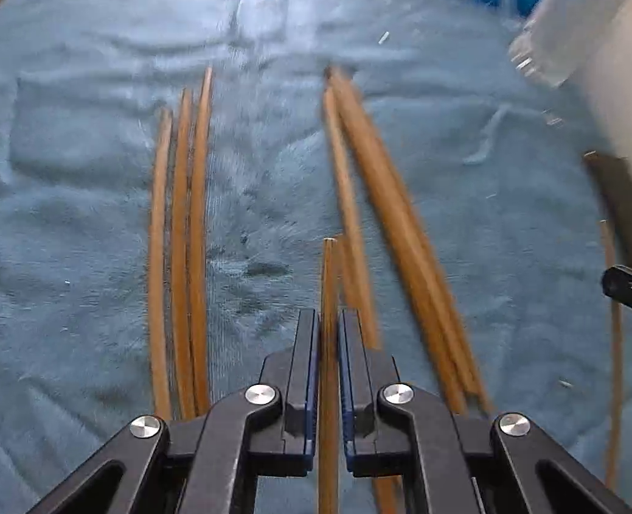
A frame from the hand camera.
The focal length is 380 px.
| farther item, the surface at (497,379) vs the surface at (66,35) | surface at (66,35) |
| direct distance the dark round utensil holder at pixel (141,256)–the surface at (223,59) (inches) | no dark round utensil holder in view |
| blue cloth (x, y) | (59,212) |
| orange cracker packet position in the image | not in frame |
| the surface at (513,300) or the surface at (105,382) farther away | surface at (513,300) |
